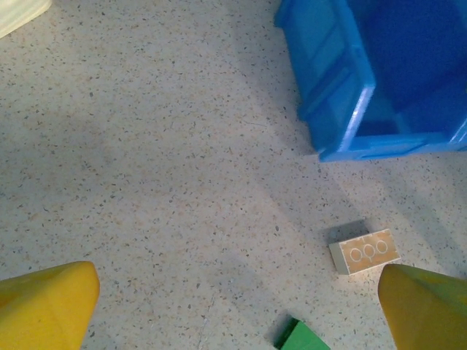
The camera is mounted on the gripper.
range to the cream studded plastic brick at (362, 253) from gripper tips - 9 inches
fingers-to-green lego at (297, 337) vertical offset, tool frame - 7 inches down
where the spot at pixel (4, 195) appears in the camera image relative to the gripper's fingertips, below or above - above
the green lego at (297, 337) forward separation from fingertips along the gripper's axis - 4 inches
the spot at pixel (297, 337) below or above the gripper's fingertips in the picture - below
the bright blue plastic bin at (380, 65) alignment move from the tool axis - 8 inches to the right, 1 inch up
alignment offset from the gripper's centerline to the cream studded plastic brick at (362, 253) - 5 inches to the right / 5 inches down
